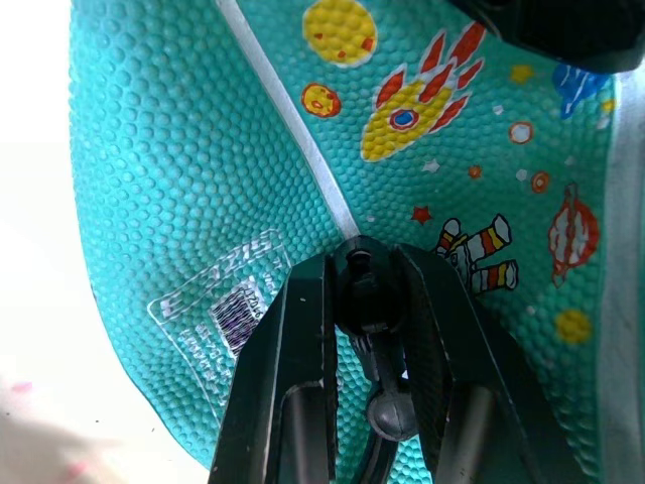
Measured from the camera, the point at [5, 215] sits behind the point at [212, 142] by 51 mm.
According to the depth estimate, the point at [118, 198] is 73 mm from the camera.
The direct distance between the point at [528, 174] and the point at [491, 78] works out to 19 mm.
